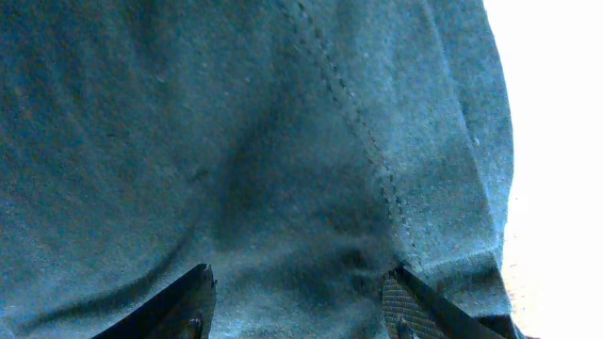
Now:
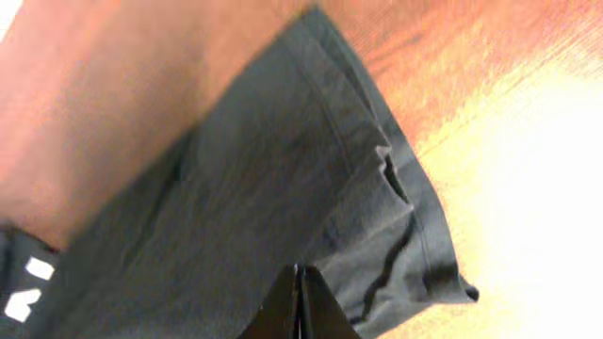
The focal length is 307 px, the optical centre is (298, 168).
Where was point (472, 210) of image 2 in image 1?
[577, 186]
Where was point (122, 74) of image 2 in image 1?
out of view
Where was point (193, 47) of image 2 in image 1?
out of view
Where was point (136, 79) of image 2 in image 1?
out of view
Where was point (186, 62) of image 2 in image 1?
out of view
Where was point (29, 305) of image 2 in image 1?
out of view
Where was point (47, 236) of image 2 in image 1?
out of view
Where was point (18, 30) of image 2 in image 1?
out of view
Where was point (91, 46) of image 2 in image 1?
out of view
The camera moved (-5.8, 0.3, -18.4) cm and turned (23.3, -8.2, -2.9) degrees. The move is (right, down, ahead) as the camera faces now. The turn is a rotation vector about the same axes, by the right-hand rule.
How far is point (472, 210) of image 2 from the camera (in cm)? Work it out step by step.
Match in image 1: (577, 186)
Lens distortion: small
With the camera's turn undone = (577, 186) rotated by (-23.3, 8.2, 2.9) degrees = (716, 360)
Parallax in x = 716 - 472 = 244 px
Pixels from centre = 716 - 298 = 418 px
Depth = (focal length * move right - pixels from centre * move ahead) / parallax = (307 * (-5.8) - 418 * (-18.4)) / 244 = (-1780.6 - (-7691.2)) / 244 = 5910.6 / 244 = 24.2 cm
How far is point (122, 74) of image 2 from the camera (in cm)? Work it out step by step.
Match in image 1: out of view, so can't triangulate
Depth by eye ≈ 36.4 cm
